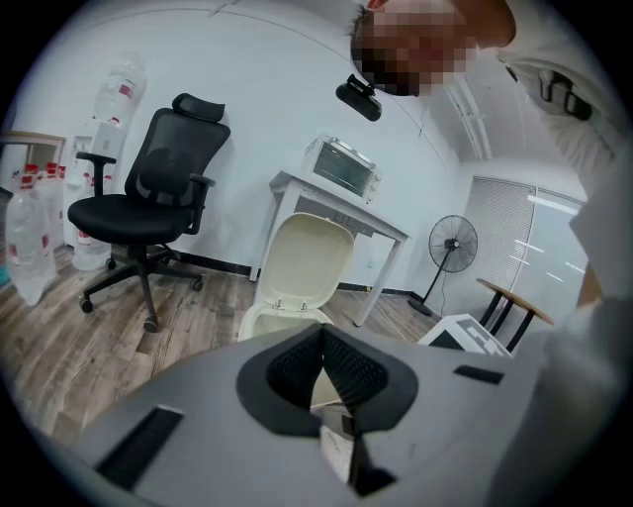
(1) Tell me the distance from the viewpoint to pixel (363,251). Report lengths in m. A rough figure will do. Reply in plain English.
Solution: Its depth is about 1.5 m.
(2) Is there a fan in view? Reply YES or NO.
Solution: YES
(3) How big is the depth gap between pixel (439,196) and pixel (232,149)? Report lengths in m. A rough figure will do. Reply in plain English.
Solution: I'd say 1.0 m.
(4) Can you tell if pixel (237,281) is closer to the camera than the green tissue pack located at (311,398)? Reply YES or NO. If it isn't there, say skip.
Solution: skip
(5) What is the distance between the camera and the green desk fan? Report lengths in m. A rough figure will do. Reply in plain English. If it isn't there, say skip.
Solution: skip
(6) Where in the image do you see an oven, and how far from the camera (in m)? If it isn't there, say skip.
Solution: (340,169), 0.7 m
